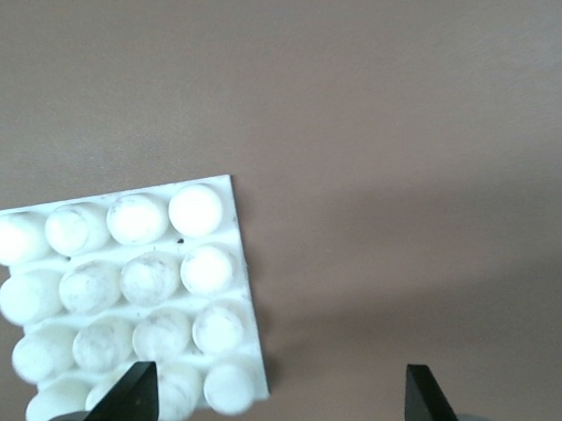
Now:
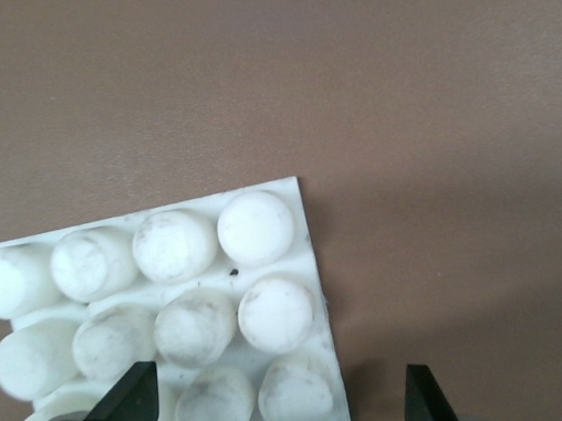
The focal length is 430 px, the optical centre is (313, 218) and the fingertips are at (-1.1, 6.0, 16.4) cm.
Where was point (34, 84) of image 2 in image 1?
[34, 91]
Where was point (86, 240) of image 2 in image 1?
[73, 212]
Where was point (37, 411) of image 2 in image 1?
[30, 334]
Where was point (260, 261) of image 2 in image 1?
[199, 234]
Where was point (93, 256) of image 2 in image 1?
[77, 224]
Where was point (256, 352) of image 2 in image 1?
[192, 297]
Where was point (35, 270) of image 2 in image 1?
[34, 231]
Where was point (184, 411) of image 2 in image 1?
[138, 336]
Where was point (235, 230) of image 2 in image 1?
[181, 211]
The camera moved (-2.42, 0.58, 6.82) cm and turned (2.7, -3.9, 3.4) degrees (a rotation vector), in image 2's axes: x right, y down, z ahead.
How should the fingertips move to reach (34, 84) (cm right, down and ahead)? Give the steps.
Same point in image 1: (34, 91)
Lens distortion: small
Corrected for the turn = (34, 91) rotated by (-2.7, 3.9, -3.4) degrees = (71, 132)
Parallax in y = 132 − 84 = 48 px
Pixels from centre = 132 − 218 = -86 px
Depth = (focal length × move down − pixels from centre × move ahead) / parallax = (430 × 0.58 − (-86) × 6.82) / 48 = (249.4 − (-586.52)) / 48 = 835.92 / 48 = 17.4 cm
Right of the camera = (x − centre x) × depth / focal length = (34 − 313) × 17.4 / 430 = -11.3 cm
Down from the camera = (y − centre y) × depth / focal length = (84 − 218) × 17.4 / 430 = -5.4 cm
Offset = (right, down, depth) − fingertips = (-11.3, -5.4, 17.4) − (-1.1, 6.0, 16.4) = (-10.2, -11.4, 1.0) cm
Is that point where the fingertips would close? no
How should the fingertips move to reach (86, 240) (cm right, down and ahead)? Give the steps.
Same point in image 1: (73, 212)
Lens distortion: small, but the shift is too small to rely on once the turn is undone
Estimated depth ≈ 15.5 cm
Right of the camera = (x − centre x) × depth / focal length = (86 − 313) × 15.5 / 430 = -8.2 cm
Down from the camera = (y − centre y) × depth / focal length = (240 − 218) × 15.5 / 430 = 0.8 cm
Offset = (right, down, depth) − fingertips = (-8.2, 0.8, 15.5) − (-1.1, 6.0, 16.4) = (-7.1, -5.2, -0.9) cm
Is that point where the fingertips would close? no
